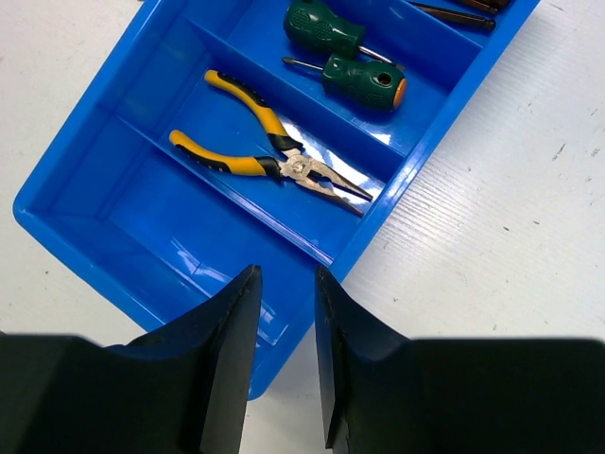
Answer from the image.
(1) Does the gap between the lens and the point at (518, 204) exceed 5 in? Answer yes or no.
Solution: Yes
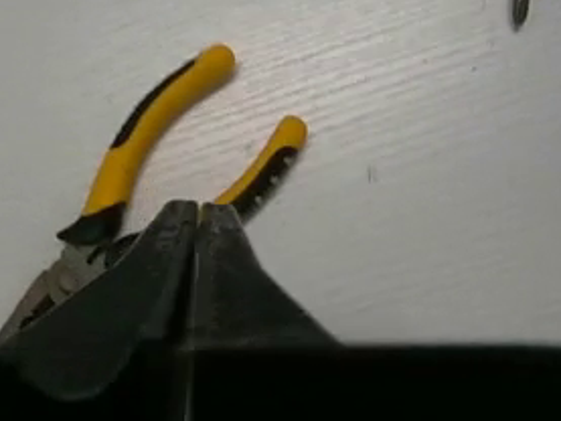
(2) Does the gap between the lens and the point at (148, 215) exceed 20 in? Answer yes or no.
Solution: No
